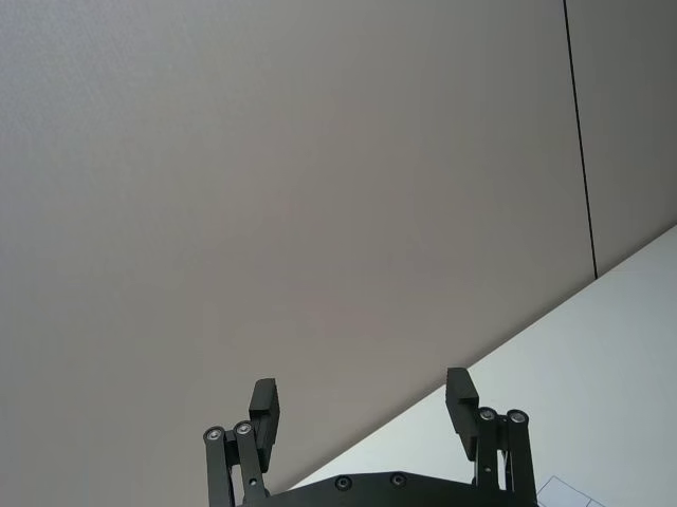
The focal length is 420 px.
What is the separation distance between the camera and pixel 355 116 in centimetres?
36.1

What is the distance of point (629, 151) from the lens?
57.1cm

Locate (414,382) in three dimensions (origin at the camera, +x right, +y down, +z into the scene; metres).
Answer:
(0.077, 0.141, 0.433)

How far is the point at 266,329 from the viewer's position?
0.346 m

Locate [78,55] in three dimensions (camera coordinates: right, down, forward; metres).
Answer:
(-0.165, -0.121, 0.260)

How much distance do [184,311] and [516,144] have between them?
15.06 inches

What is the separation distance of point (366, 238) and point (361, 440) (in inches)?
7.65

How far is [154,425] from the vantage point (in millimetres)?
312

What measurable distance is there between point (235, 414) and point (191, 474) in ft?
0.181

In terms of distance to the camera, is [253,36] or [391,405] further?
[391,405]

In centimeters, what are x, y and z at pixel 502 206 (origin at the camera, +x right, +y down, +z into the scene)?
(18.1, -4.5, 46.4)

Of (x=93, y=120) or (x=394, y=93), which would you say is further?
(x=394, y=93)

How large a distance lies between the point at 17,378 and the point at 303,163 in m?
0.248

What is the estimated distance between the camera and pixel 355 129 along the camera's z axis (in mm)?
362

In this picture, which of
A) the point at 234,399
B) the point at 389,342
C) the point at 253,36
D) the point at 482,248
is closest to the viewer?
the point at 253,36

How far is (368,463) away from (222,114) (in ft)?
1.042

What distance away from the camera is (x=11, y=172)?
252 millimetres

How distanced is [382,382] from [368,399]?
21 millimetres

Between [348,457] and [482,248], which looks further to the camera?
[482,248]

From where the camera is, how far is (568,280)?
54.1cm

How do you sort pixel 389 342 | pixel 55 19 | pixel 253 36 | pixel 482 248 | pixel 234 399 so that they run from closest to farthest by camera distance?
pixel 55 19, pixel 253 36, pixel 234 399, pixel 389 342, pixel 482 248

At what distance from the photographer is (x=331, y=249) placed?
0.366m

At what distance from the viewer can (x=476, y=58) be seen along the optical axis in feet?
1.368
